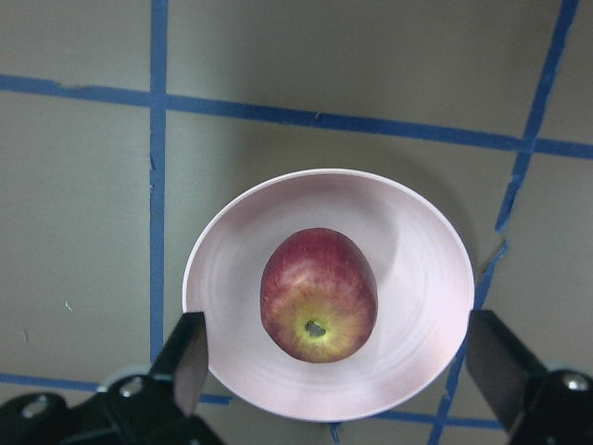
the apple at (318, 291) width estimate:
7 centimetres
